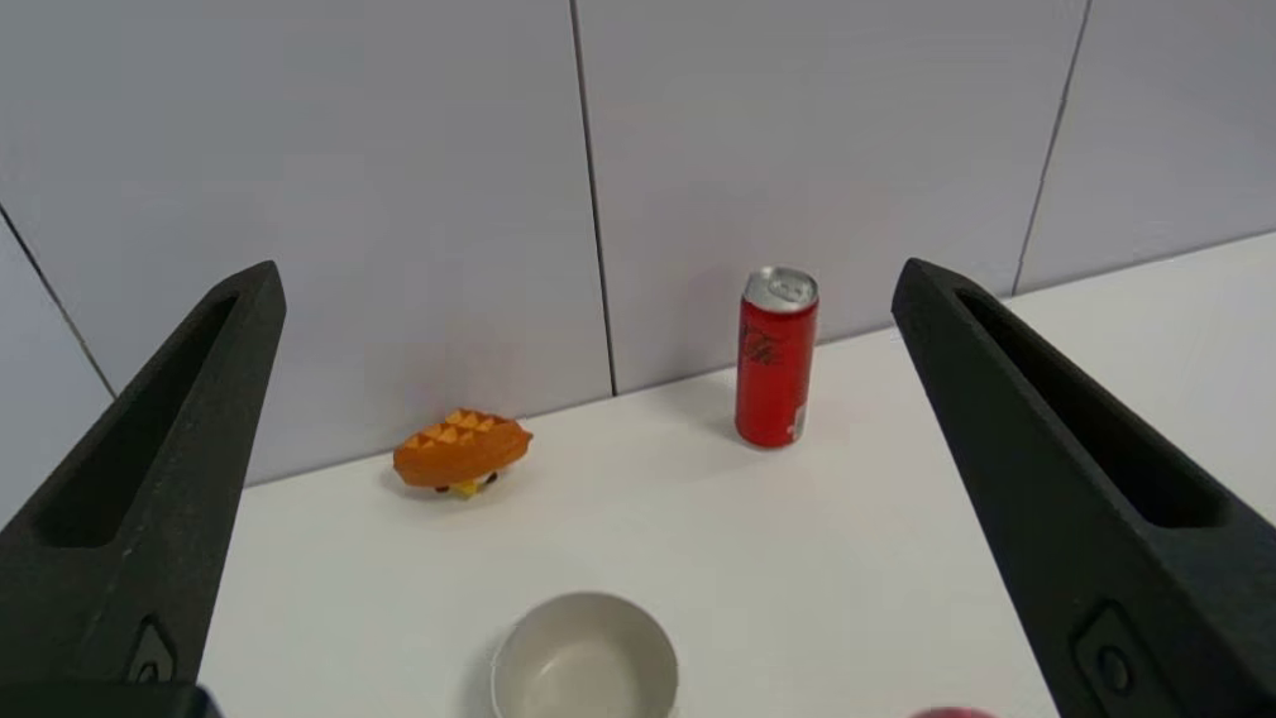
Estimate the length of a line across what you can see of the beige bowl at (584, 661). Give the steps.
True size ≈ 11.4 cm
Edge pixels: (492, 671), (678, 671)
Size in the image = 678 - 492 = 186 px
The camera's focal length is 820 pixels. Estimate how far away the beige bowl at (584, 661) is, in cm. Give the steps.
Depth = focal length · true size / size in the image = 820 · 11.4 / 186 = 50.3 cm
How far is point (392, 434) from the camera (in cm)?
72.7
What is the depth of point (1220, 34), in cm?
66.3
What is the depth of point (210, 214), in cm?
56.9
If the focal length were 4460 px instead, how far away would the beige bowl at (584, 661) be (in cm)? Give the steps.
Depth = focal length · true size / size in the image = 4460 · 11.4 / 186 = 273.4 cm
